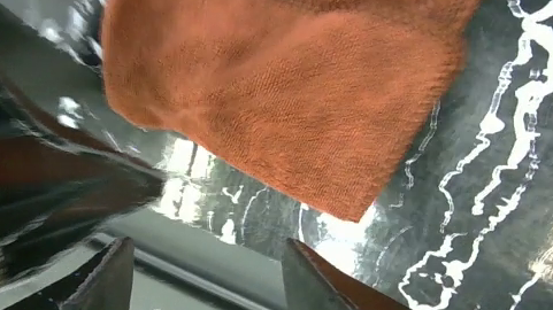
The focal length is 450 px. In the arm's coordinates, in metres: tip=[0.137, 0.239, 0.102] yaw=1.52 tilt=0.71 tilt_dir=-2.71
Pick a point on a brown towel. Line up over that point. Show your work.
Brown towel: pixel (287, 38)
Spot straight below the gripper: (275, 186)
Gap right in the image: about 0.010 m
Gap up in the image: about 0.071 m
Image right, in the arm's axes = (cos(yaw), sin(yaw)) = (cos(1.52), sin(1.52)) = (0.051, 0.999)
Image up, in the arm's axes = (-sin(yaw), cos(yaw)) = (-0.999, 0.051)
Move = gap right * image right + gap up * image up = 0.010 * (0.051, 0.999) + 0.071 * (-0.999, 0.051) = (-0.070, 0.014) m
Target = tip + move = (0.137, 0.239) + (-0.070, 0.014) = (0.067, 0.253) m
Distance to move = sqrt((-0.070)^2 + 0.014^2) = 0.071 m
Already lined up (within 0.02 m)? 0.071 >= 0.02, so no
